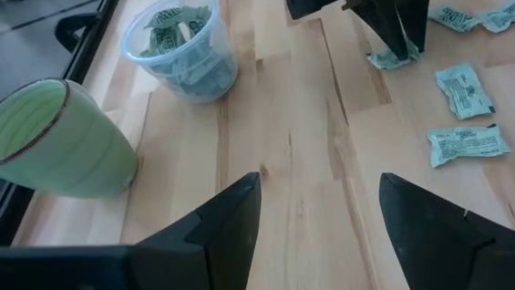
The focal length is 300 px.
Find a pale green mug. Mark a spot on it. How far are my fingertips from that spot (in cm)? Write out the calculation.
Where the fingertips would meet: pixel (321, 186), depth ≈ 11.0 cm
Pale green mug: pixel (55, 150), depth ≈ 22.2 cm
Forward = object depth − fingertip depth = 22.2 − 11.0 = 11.2 cm
Right of the fingertips ≈ -19.2 cm
Down from the fingertips ≈ -0.8 cm
Straight-line distance = √(forward² + right² + down²) = √(11.2² + (-19.2)² + (-0.8)²) = 22.2 cm
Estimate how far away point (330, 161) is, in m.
0.256
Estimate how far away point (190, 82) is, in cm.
29.7
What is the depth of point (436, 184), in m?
0.222
